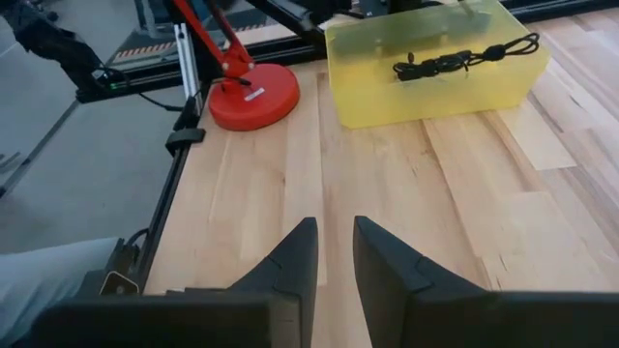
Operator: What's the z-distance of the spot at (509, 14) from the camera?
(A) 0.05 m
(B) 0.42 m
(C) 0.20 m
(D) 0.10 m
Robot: B
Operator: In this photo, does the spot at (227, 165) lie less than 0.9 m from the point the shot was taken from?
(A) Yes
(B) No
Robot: A
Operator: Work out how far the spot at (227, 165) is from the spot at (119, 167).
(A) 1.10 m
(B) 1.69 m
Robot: B
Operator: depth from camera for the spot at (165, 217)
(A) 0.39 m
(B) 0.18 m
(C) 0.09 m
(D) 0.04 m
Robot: A
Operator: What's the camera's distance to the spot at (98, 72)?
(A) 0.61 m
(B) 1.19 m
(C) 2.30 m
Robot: A
